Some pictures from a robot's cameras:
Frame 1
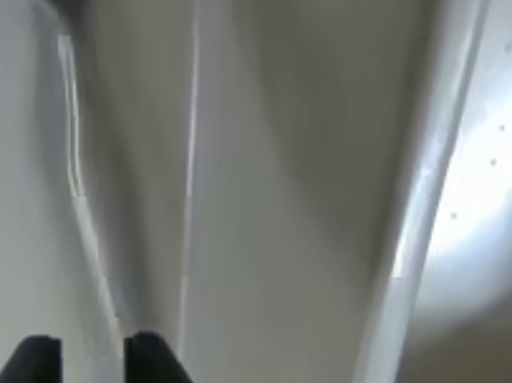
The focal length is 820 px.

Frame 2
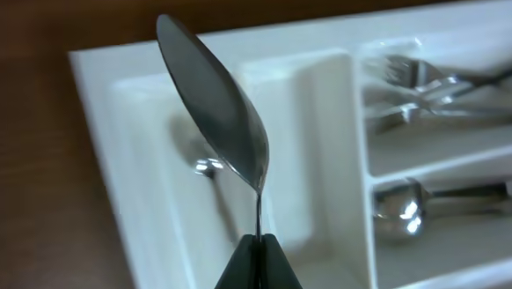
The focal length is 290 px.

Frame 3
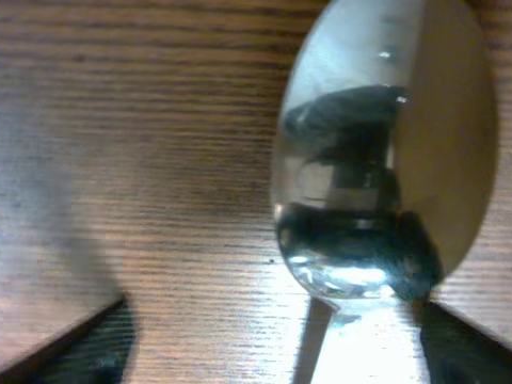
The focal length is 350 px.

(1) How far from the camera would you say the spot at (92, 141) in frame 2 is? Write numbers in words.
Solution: twenty-two centimetres
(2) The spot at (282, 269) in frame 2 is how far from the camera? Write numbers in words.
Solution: seven centimetres
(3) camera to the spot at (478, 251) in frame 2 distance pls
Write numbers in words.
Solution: twenty-six centimetres
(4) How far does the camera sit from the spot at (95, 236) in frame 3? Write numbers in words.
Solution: nine centimetres
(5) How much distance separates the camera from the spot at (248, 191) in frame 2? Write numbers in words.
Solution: twenty-five centimetres
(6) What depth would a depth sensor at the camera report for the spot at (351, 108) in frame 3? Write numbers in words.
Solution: six centimetres
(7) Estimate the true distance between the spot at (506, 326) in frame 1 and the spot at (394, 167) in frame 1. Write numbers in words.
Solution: five centimetres
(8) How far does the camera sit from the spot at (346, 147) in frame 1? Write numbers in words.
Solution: fifteen centimetres
